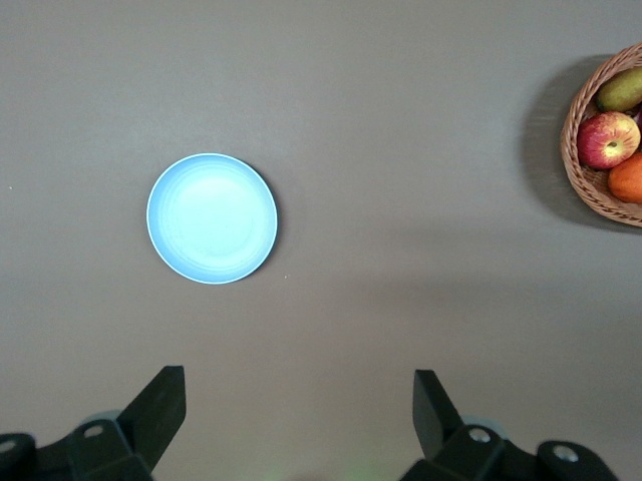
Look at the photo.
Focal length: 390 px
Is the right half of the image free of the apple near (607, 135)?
no
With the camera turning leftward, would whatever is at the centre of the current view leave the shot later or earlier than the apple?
later
